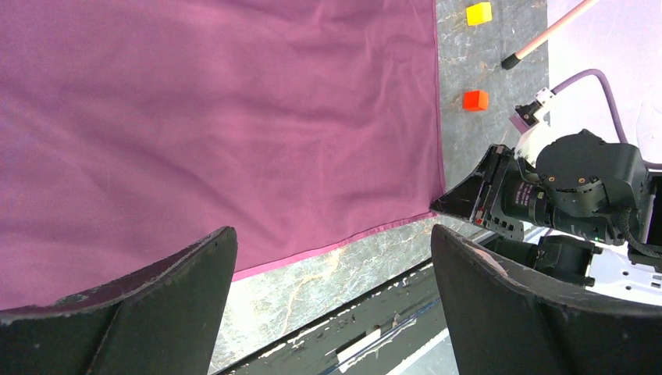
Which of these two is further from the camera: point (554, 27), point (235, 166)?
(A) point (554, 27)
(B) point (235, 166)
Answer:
A
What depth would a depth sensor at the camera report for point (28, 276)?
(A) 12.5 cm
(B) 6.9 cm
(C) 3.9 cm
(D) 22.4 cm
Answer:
D
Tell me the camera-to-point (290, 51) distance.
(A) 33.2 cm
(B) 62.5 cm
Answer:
A
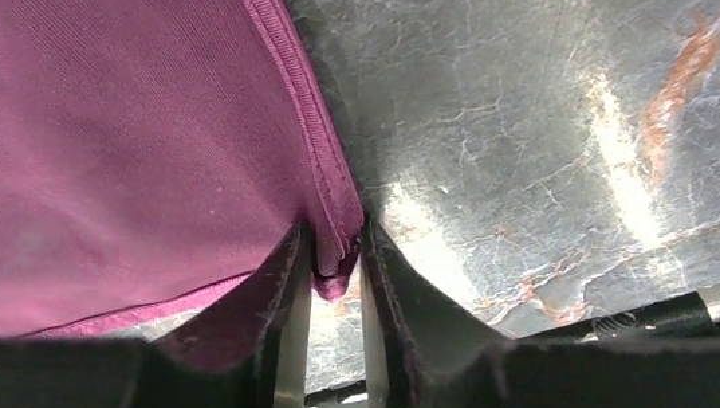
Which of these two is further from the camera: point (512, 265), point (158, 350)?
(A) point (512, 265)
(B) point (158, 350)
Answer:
A
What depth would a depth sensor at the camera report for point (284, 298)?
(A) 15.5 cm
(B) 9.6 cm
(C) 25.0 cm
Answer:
B
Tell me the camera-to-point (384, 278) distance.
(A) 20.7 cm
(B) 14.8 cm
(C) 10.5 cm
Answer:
C
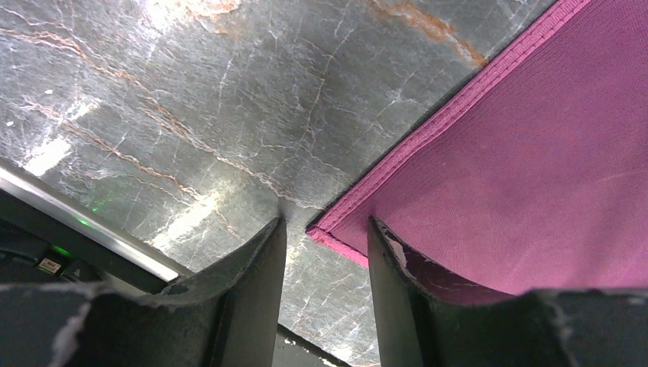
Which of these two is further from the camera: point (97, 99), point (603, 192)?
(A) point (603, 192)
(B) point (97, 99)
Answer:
A
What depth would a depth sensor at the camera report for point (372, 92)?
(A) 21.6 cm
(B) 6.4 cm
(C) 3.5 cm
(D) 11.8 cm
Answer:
D
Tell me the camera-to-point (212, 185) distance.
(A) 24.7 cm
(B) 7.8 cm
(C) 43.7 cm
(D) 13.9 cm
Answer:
D
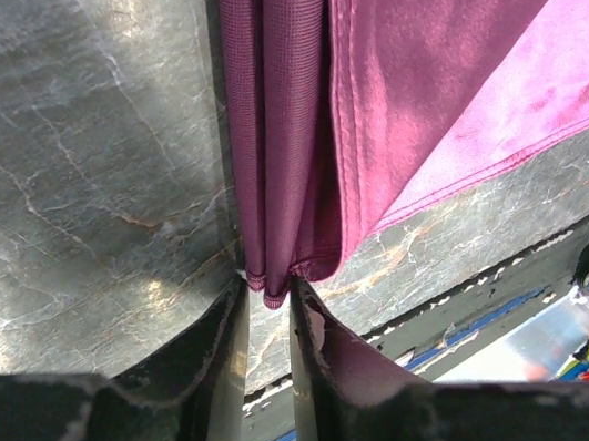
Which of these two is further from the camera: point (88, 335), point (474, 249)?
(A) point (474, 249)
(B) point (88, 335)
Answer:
A
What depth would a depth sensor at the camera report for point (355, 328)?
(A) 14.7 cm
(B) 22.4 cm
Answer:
B
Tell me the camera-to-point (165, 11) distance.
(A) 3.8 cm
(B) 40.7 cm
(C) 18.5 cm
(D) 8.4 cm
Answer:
D
